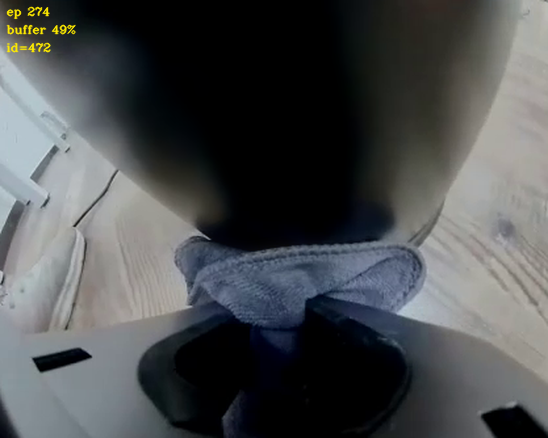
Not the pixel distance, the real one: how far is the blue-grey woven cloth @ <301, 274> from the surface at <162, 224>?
0.179 m.
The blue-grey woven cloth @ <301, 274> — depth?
0.088 m.
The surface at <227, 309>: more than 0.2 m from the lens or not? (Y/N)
N.
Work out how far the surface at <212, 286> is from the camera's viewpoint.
0.090 m.
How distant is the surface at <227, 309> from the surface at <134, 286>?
0.154 m.
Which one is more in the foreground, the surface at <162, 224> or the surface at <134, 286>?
The surface at <134, 286>.
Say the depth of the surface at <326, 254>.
0.084 m.
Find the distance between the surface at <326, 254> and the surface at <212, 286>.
0.054 m.
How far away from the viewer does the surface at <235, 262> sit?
0.084 m.
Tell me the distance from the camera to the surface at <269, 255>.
0.082 m.
